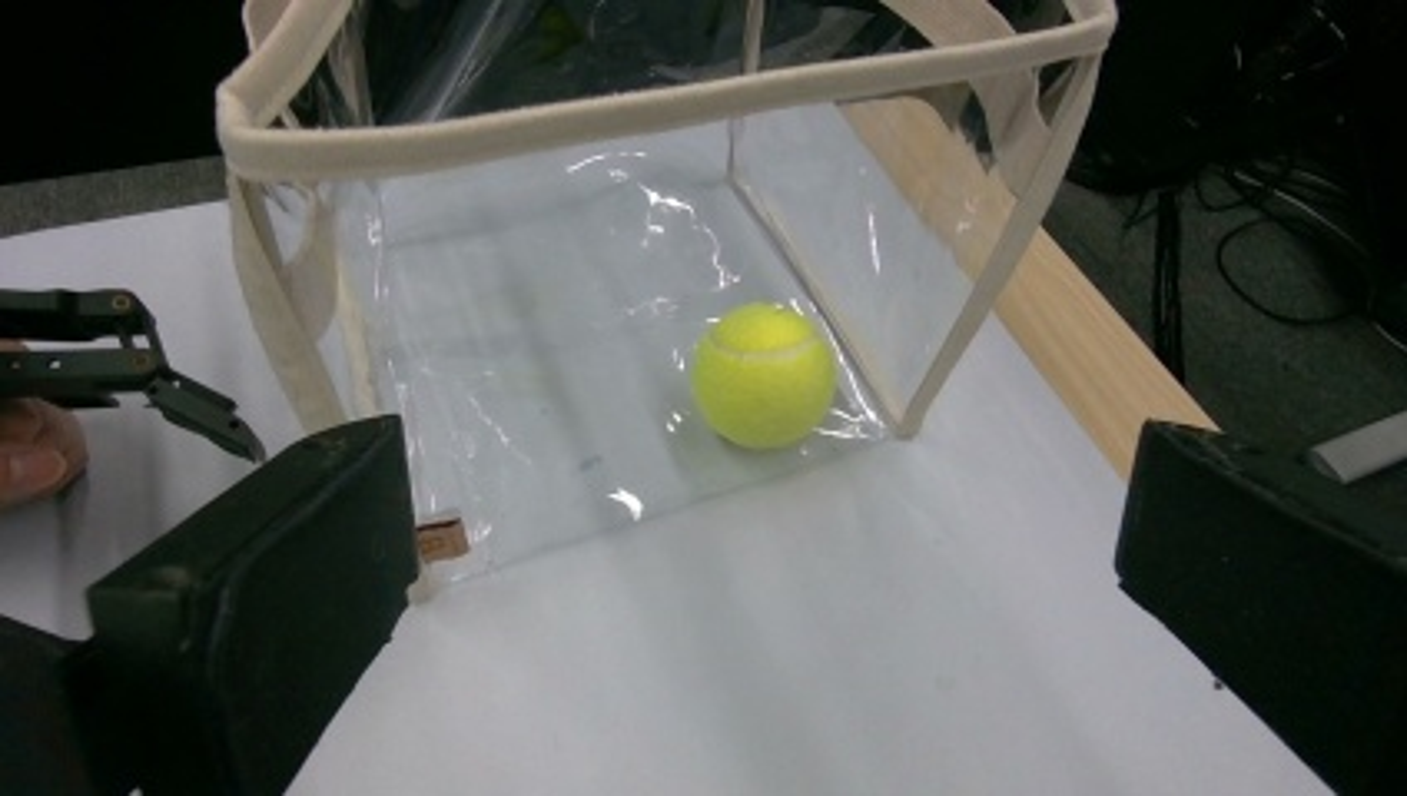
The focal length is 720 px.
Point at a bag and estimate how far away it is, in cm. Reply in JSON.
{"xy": [545, 174], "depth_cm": 44.2}
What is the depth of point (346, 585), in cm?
7.2
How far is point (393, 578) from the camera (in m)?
0.082
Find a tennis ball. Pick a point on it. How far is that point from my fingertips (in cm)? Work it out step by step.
Where the fingertips would meet: pixel (759, 438), depth ≈ 11.2 cm
Tennis ball: pixel (764, 363), depth ≈ 30.6 cm
Ahead = object depth - fingertip depth = 30.6 - 11.2 = 19.4 cm
Right of the fingertips ≈ 1.8 cm
Down from the fingertips ≈ -2.1 cm
Distance = √(ahead² + right² + down²) = √(19.4² + 1.8² + (-2.1)²) = 19.6 cm
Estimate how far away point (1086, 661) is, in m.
0.314
